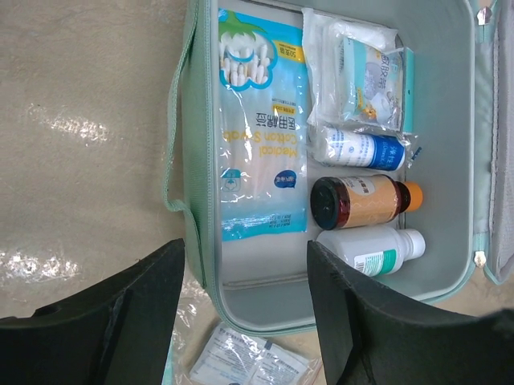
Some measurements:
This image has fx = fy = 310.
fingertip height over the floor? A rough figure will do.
About 4 inches
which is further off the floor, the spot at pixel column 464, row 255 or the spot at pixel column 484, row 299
The spot at pixel column 464, row 255
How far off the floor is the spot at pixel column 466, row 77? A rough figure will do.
About 3 inches
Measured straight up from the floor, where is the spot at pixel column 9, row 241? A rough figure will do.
About 0 inches
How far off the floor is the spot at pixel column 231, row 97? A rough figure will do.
About 1 inch
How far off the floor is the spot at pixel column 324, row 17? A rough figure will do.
About 1 inch
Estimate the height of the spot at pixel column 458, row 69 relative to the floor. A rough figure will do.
About 3 inches
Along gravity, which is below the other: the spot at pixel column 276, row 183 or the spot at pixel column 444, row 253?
The spot at pixel column 276, row 183
